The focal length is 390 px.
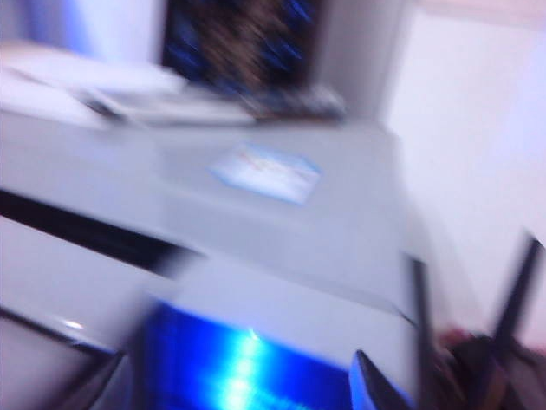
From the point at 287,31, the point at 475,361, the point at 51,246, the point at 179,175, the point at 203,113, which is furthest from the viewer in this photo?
the point at 287,31

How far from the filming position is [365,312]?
133mm

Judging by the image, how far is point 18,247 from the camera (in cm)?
13.6

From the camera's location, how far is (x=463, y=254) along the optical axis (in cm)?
53.0

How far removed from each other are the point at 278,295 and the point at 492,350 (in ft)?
0.839

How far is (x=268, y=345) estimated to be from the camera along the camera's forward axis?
0.388ft

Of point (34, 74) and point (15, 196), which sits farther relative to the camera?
point (34, 74)

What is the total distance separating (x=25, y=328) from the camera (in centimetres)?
11.2

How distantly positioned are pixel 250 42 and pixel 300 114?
0.271 m

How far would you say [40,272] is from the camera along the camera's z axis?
0.128 meters

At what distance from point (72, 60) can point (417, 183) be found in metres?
0.425

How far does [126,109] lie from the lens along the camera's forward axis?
266 millimetres

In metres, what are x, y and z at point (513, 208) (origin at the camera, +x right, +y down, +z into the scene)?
(0.302, 0.004, 0.493)

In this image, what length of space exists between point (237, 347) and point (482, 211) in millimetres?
474

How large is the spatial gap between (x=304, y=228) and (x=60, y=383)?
0.108 m

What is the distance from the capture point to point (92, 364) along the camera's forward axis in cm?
10.7

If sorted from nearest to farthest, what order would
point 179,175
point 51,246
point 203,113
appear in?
point 51,246 → point 179,175 → point 203,113

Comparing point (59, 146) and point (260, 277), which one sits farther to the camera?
point (59, 146)

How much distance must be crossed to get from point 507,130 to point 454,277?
0.208 m

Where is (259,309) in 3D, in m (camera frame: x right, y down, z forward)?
(-0.004, 0.033, 0.127)

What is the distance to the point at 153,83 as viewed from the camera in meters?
0.385

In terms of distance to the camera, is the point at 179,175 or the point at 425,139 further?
the point at 425,139

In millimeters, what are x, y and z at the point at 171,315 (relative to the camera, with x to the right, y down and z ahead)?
(-32, 34, 123)
